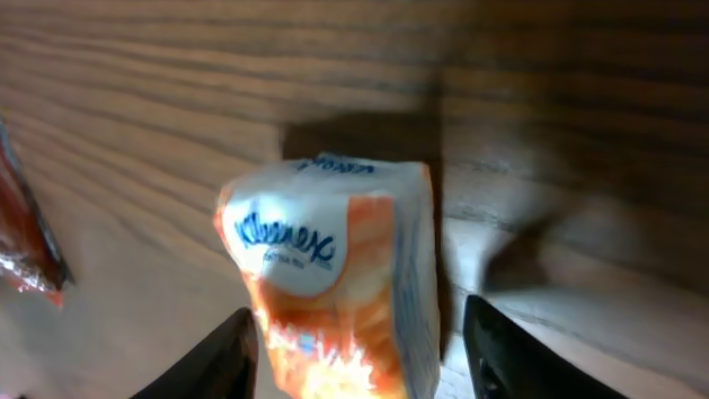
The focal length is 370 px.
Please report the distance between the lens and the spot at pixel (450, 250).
4.0 inches
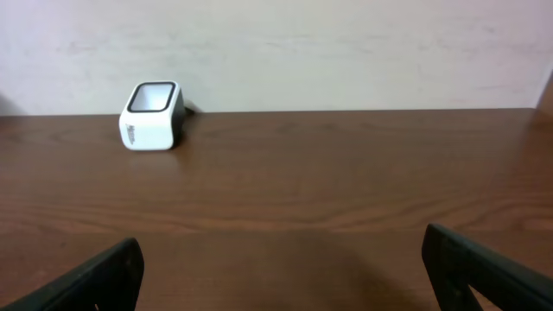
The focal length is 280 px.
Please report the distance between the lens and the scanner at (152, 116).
17.8 inches
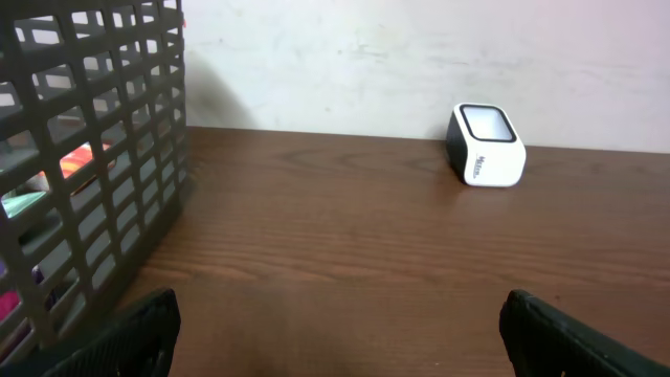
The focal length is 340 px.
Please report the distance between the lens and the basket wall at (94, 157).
8.8 inches
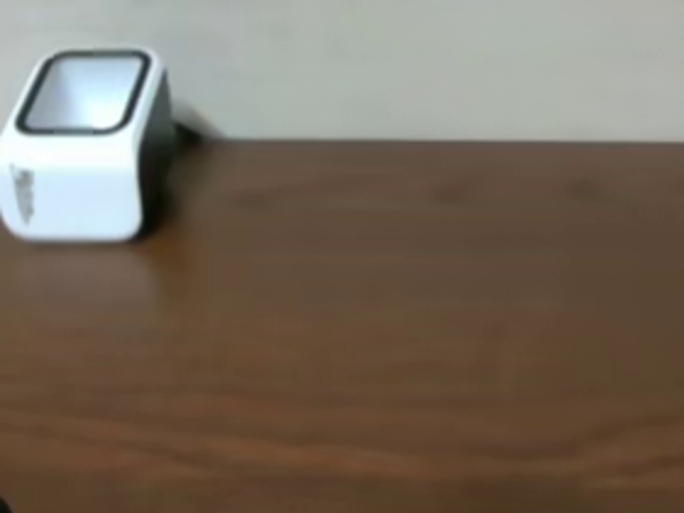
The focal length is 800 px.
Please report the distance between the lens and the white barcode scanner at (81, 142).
18.5 inches
